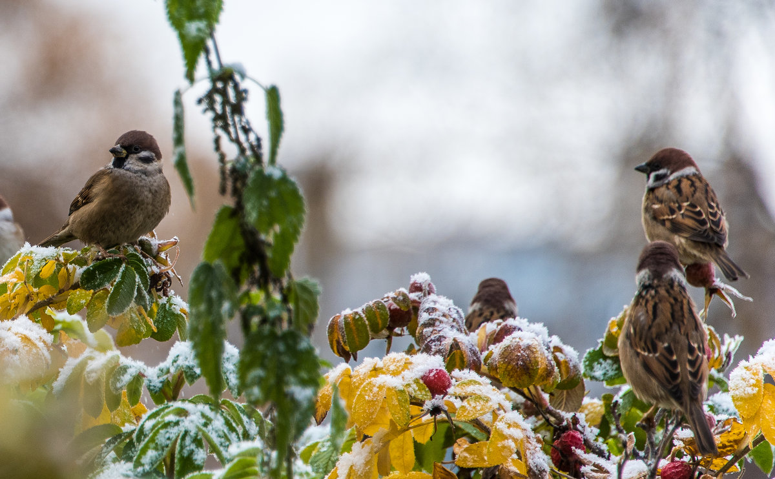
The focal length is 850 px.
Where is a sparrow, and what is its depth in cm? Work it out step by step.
Position in the image: (666, 342)
Endpoints: (648, 246), (702, 453)
Size in the image = sqrt((702 - 648)**2 + (453 - 246)**2) = 214 px
Physical size ~ 13.0 cm
Depth = focal length * physical size / size in the image = 850 * 13.0 / 214 = 51.6 cm
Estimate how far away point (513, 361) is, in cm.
41.2
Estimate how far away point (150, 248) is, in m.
0.506
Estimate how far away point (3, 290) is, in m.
0.460
